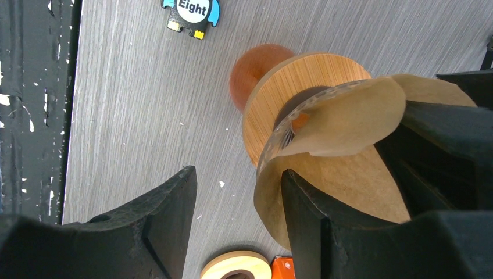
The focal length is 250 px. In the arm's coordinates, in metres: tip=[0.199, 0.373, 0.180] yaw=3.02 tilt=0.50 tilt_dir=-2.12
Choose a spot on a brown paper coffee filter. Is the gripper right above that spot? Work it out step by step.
Brown paper coffee filter: pixel (353, 119)
Where the gripper would land: (209, 101)
Gap right in the picture ≈ 0.040 m
Gap up in the picture ≈ 0.043 m, ignoring height (the point only appears below the landing spot because of the viewpoint)
Picture right, in the arm's axes = (cos(yaw), sin(yaw)) = (cos(3.02), sin(3.02)) = (-0.993, 0.121)
Picture up, in the arm's axes = (-sin(yaw), cos(yaw)) = (-0.121, -0.993)
Move = gap right × picture right + gap up × picture up = 0.040 × (-0.993, 0.121) + 0.043 × (-0.121, -0.993) = (-0.045, -0.038) m
New position = tip + move = (0.199, 0.373) + (-0.045, -0.038) = (0.154, 0.335) m
Length of the move = √((-0.045)² + (-0.038)²) = 0.059 m
Lined up (within 0.02 m)? 0.059 ≥ 0.02, so no
